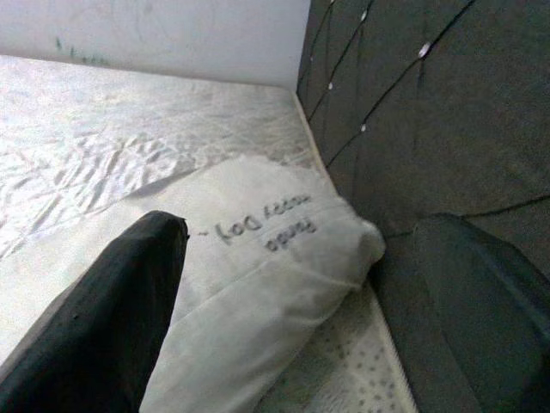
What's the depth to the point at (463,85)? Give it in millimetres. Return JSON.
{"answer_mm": 394}
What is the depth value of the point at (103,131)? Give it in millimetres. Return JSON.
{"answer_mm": 875}
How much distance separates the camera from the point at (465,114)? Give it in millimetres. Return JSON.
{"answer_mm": 387}
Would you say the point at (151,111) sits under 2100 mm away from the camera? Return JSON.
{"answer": true}
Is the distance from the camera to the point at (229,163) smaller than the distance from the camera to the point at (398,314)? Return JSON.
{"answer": false}
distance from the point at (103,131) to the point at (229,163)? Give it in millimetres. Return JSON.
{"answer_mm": 479}
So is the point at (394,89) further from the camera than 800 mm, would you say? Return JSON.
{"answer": false}
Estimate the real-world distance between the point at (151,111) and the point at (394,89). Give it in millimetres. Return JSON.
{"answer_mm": 707}
